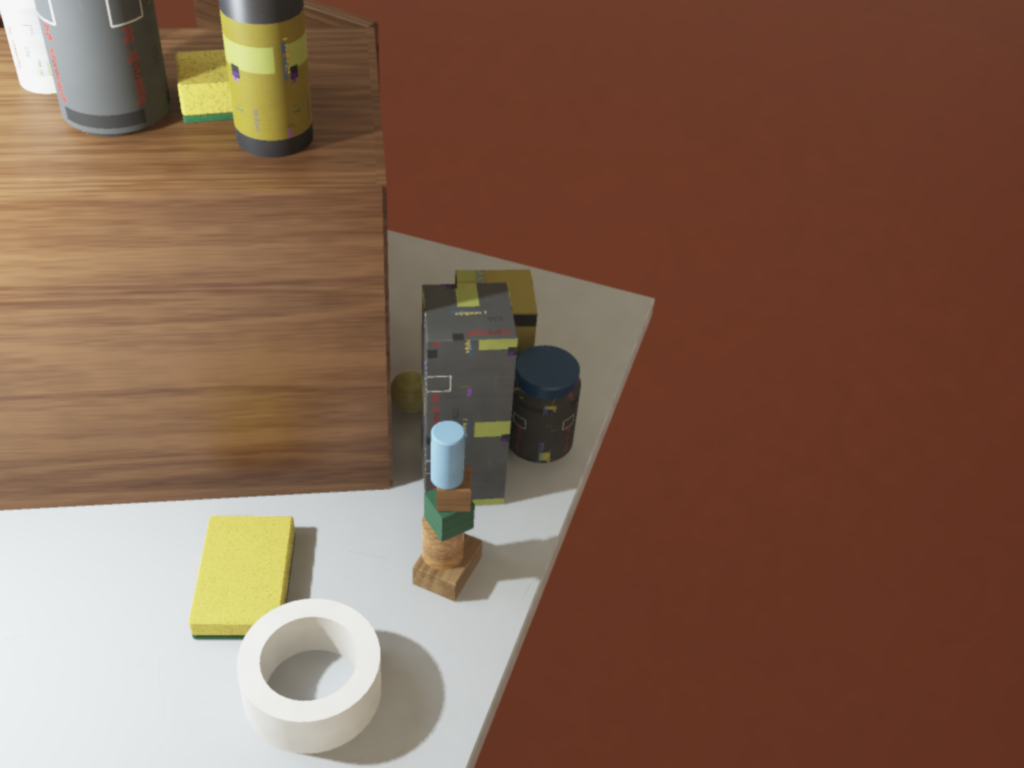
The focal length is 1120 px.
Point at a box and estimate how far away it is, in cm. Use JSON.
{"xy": [469, 378], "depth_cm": 93.5}
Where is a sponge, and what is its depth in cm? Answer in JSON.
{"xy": [241, 574], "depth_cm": 94.9}
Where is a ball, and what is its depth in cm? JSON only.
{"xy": [407, 391], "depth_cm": 110.6}
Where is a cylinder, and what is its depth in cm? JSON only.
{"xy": [447, 454], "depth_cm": 86.6}
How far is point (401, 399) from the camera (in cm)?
110.9
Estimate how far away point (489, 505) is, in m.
1.053
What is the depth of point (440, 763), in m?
0.863
